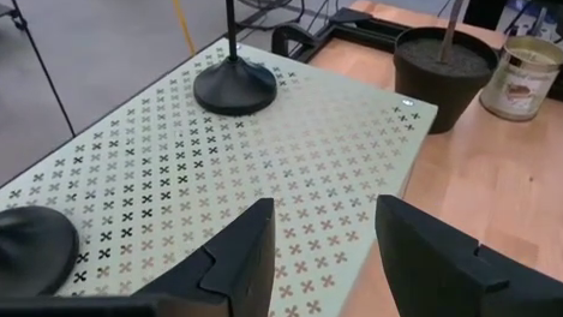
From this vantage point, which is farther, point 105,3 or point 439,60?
point 105,3

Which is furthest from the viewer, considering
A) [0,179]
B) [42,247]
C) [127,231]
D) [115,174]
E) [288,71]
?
[0,179]

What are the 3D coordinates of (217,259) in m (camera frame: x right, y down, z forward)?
(-0.011, 0.018, 0.070)

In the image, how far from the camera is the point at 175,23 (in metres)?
2.465

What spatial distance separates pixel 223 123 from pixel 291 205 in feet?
0.302

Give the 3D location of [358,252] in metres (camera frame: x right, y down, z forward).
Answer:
(0.042, 0.051, 0.215)

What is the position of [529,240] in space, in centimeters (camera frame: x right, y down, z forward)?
(24.6, 8.1, 38.3)

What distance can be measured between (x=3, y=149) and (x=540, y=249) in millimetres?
1897

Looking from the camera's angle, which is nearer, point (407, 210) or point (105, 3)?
point (407, 210)

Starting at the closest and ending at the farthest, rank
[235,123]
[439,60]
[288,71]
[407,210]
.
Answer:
[407,210] < [235,123] < [288,71] < [439,60]

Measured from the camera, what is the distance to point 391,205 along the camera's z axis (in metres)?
0.097

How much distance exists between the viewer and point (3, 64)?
209.2 centimetres

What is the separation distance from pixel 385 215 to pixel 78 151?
0.236m

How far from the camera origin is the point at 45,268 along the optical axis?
0.192 m

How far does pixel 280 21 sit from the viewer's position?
2521 millimetres

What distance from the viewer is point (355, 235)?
222mm

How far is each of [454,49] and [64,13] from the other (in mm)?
2764

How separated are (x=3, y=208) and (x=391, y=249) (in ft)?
0.771

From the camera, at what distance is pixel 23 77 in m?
2.003

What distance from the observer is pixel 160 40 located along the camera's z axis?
2305 millimetres

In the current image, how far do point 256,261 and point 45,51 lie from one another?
2.587 meters

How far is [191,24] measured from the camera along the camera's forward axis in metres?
2.469

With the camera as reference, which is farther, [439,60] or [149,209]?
[439,60]
